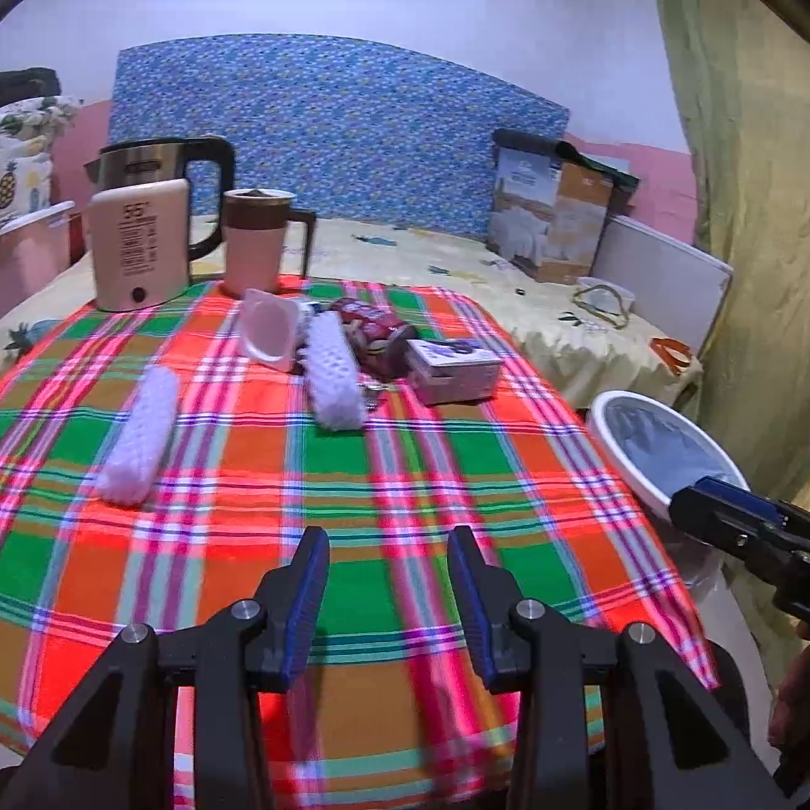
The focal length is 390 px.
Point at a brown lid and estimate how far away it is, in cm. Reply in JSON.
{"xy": [258, 213], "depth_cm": 36.8}
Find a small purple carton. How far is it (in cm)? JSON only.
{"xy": [452, 368], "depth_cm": 29.7}
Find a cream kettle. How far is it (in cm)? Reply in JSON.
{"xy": [141, 247], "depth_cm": 33.7}
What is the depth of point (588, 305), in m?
1.14
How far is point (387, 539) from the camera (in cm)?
20.2
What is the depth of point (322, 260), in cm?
90.4
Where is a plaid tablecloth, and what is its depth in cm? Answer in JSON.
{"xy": [247, 499], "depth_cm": 20.4}
